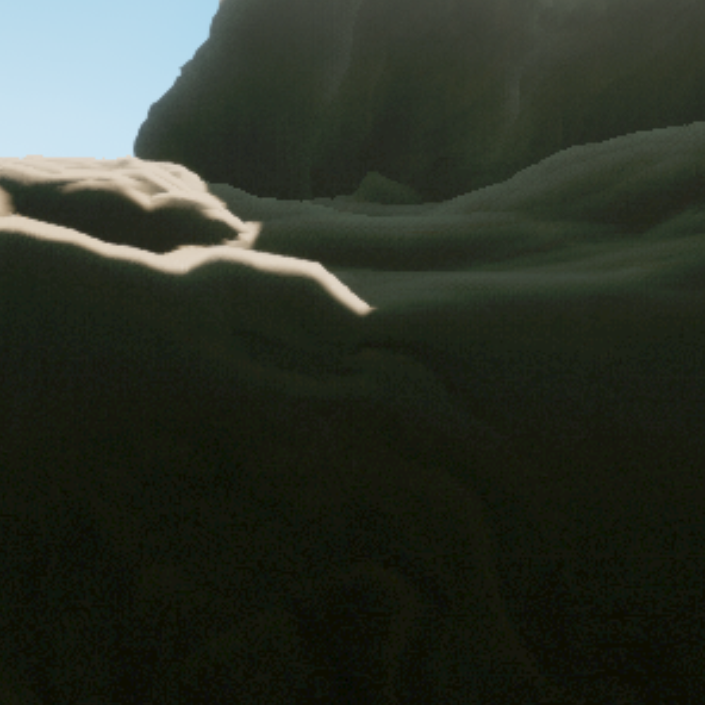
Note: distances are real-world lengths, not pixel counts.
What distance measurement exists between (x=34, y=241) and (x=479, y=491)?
6558mm

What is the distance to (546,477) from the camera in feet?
29.4

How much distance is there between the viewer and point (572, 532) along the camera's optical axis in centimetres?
893

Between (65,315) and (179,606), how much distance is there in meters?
4.11

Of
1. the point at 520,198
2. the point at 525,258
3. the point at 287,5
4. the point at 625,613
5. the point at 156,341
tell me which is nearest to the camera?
the point at 625,613

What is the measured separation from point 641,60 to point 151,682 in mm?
20644

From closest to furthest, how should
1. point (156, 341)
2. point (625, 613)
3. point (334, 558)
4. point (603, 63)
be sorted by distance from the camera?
point (625, 613)
point (156, 341)
point (334, 558)
point (603, 63)

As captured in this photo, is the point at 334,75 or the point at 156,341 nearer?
the point at 156,341

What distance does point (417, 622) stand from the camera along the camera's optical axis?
35.2ft

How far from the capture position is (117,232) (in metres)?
12.6

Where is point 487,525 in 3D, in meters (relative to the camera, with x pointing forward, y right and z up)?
(9.62, 1.68, -2.14)

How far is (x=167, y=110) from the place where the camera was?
98.0ft

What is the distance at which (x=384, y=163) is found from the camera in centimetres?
2719

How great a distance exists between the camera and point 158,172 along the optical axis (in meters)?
14.0

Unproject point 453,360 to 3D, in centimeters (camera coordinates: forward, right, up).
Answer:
(867, 115, -8)

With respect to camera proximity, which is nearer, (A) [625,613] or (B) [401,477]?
(A) [625,613]

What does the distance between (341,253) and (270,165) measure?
18.1 m

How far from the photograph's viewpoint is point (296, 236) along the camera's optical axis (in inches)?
500

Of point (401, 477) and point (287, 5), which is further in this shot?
point (287, 5)

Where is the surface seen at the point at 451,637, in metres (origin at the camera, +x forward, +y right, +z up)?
(10.40, 1.33, -3.80)

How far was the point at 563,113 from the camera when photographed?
74.5 ft

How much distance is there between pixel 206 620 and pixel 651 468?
6048mm

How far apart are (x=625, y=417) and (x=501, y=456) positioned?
1629 mm
